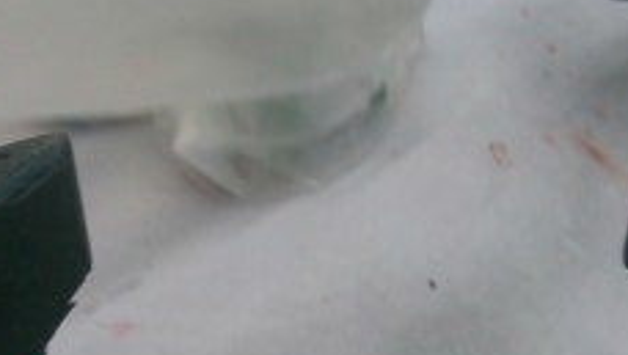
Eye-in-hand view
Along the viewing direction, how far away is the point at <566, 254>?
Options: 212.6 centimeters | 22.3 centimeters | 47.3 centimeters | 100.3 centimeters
22.3 centimeters
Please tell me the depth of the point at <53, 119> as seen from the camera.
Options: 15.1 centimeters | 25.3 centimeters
25.3 centimeters
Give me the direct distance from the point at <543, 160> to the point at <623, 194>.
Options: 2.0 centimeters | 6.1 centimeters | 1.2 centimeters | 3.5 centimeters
3.5 centimeters
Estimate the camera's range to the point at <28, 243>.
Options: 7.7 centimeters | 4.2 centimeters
7.7 centimeters
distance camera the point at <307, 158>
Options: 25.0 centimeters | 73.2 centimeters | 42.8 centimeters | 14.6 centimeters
25.0 centimeters
